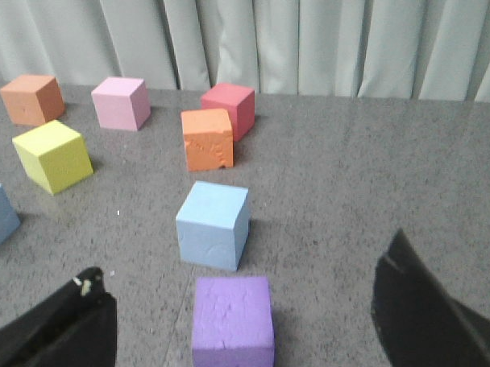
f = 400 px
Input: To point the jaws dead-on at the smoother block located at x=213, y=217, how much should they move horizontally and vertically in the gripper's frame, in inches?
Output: 0.9 inches to the left / 3.6 inches down.
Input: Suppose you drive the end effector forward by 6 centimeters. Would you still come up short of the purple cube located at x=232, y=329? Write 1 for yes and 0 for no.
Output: 1
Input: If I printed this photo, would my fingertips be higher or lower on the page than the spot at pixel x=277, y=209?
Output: Lower.
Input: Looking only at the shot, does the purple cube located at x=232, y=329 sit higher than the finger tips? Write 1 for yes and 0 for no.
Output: 0.
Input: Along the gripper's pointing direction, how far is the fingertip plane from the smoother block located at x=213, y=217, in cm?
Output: 24.5 centimeters.
